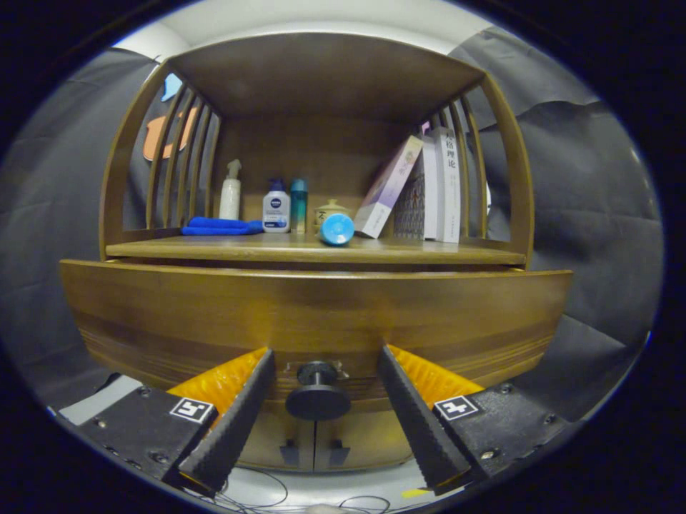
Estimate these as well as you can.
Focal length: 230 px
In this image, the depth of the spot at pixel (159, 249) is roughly 0.170 m.
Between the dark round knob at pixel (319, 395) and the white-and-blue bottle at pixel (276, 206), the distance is 0.454 m.
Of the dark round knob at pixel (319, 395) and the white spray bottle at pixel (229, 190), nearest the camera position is the dark round knob.
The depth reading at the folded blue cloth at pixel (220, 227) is 0.372 m.
